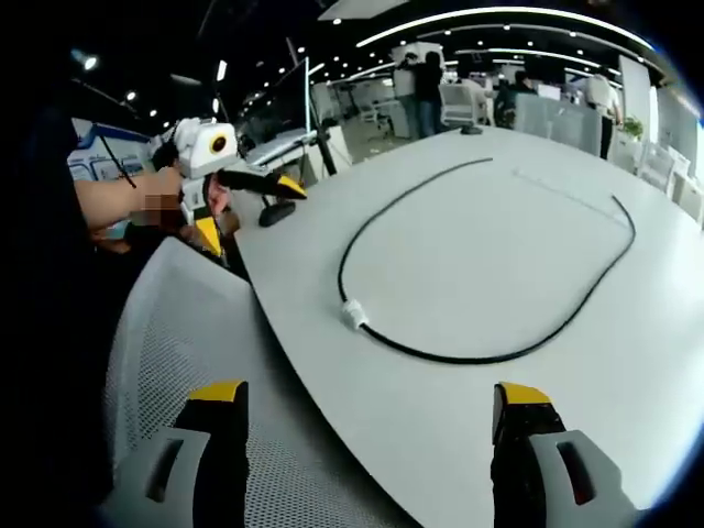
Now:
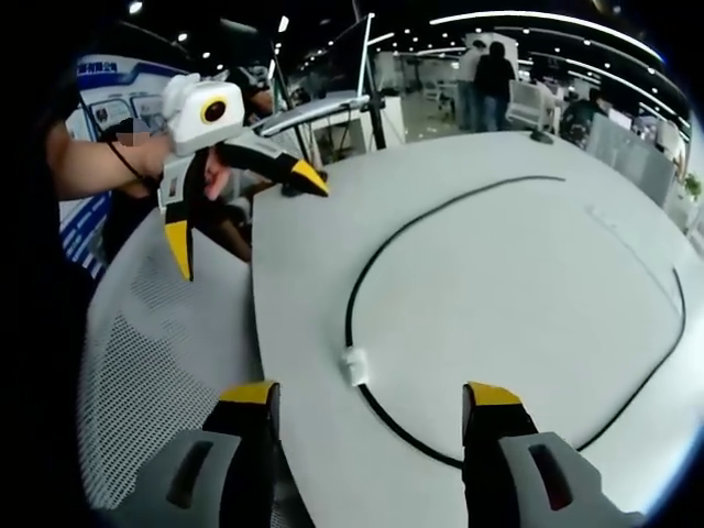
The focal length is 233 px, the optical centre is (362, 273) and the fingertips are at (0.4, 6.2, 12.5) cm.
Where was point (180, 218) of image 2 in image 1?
[207, 215]
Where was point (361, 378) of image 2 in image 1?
[360, 320]
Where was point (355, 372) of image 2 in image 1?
[355, 317]
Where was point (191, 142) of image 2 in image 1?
[202, 168]
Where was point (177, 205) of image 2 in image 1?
[202, 209]
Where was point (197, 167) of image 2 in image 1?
[206, 189]
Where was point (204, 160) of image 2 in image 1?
[208, 185]
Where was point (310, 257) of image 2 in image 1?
[298, 260]
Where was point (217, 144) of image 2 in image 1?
[218, 171]
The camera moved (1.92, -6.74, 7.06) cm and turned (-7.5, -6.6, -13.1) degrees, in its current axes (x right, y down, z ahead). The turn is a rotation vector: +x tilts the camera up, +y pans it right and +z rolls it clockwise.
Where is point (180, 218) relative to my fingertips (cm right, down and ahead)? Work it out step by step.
Same point in image 1: (207, 215)
Lens distortion: too large to triangulate
Depth by eye: about 14.1 cm
Right of the camera: about -14.6 cm
Down from the camera: about -4.4 cm
From the fingertips = (right, down, depth) - fingertips = (-14.6, -4.4, 14.1) - (0.4, 6.2, 12.5) = (-15.0, -10.6, 1.6) cm
Between the fingers? no
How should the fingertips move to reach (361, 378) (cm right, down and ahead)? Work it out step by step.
Same point in image 1: (360, 320)
Lens distortion: too large to triangulate
Depth by eye: about 17.3 cm
Right of the camera: about -0.1 cm
Down from the camera: about 8.5 cm
From the fingertips = (right, down, depth) - fingertips = (-0.1, 8.5, 17.3) - (0.4, 6.2, 12.5) = (-0.5, 2.3, 4.8) cm
Between the fingers? no
